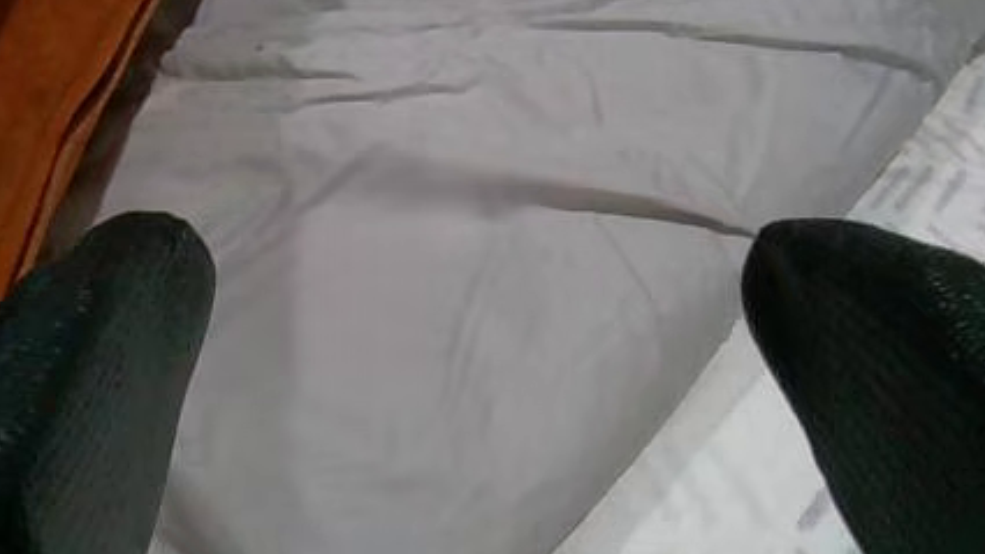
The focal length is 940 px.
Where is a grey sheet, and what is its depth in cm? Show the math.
Location: (564, 54)
Opposite edges: (123, 148), (898, 148)
Apparent size = 898 - 123 = 775 px
Real size ≈ 31.1 cm
Depth = focal length · real size / apparent size = 940 · 31.1 / 775 = 37.7 cm
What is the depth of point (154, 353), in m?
0.086
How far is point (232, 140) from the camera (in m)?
0.341
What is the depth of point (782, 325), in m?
0.098
